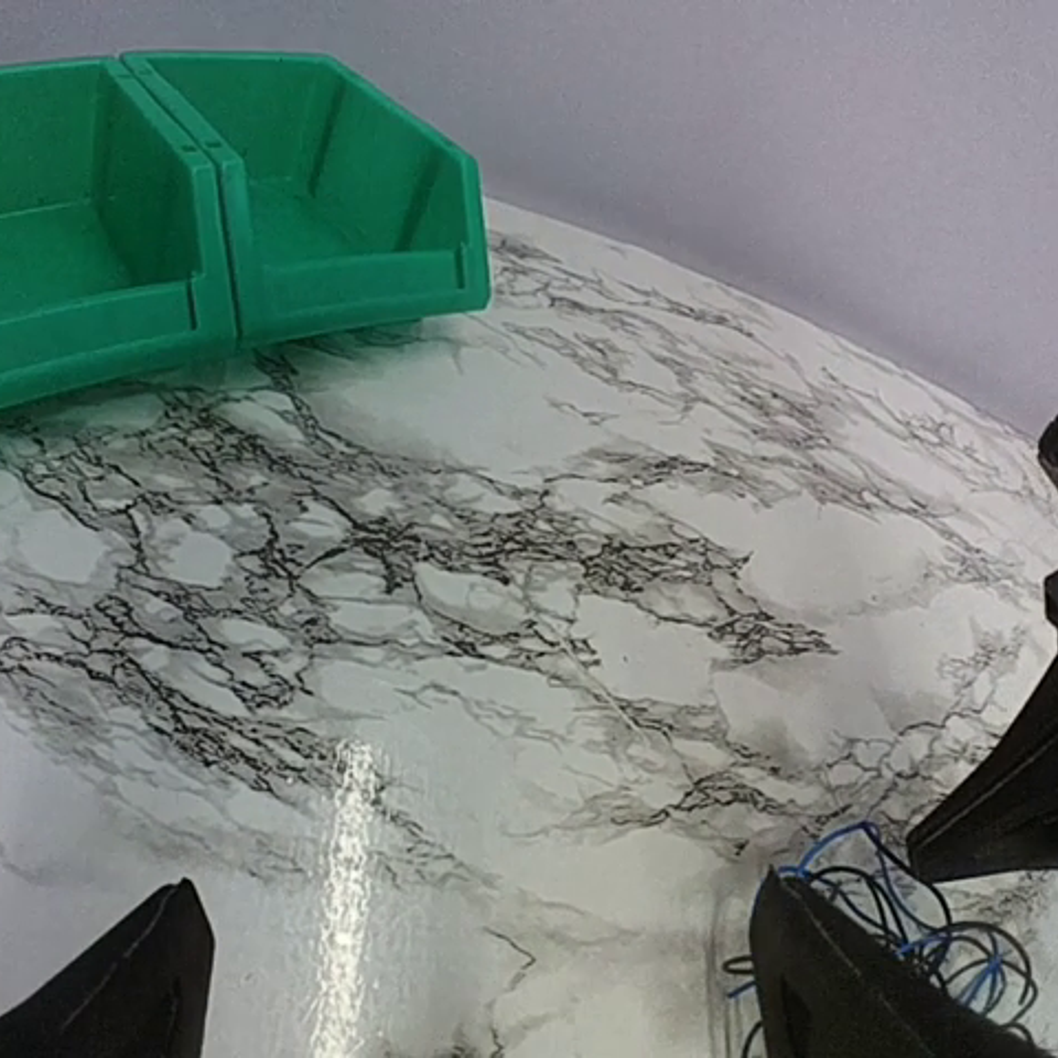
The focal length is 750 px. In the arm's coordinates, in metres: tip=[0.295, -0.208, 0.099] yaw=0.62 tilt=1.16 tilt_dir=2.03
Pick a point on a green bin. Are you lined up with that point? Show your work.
Green bin: at (47, 254)
Spot straight below the gripper: (356, 988)
Error right in the picture ≈ -0.176 m
Error up in the picture ≈ 0.266 m
Picture right, in the arm's axes = (cos(yaw), sin(yaw)) = (cos(0.62), sin(0.62)) = (0.814, 0.581)
Picture up, in the arm's axes = (-sin(yaw), cos(yaw)) = (-0.581, 0.814)
Move = error right * picture right + error up * picture up = -0.176 * (0.814, 0.581) + 0.266 * (-0.581, 0.814) = (-0.298, 0.114) m
Goal = tip + move = (0.295, -0.208) + (-0.298, 0.114) = (-0.003, -0.094) m
Length of the move = sqrt((-0.298)^2 + 0.114^2) = 0.319 m
Lined up (within 0.02 m)? 0.319 >= 0.02, so no
